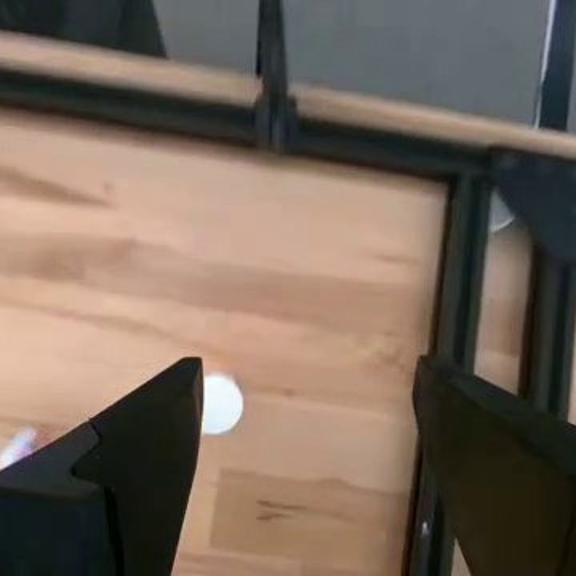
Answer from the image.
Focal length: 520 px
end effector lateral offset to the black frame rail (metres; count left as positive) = -0.14
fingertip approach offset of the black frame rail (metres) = 0.19
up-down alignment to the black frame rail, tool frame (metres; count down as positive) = -0.01
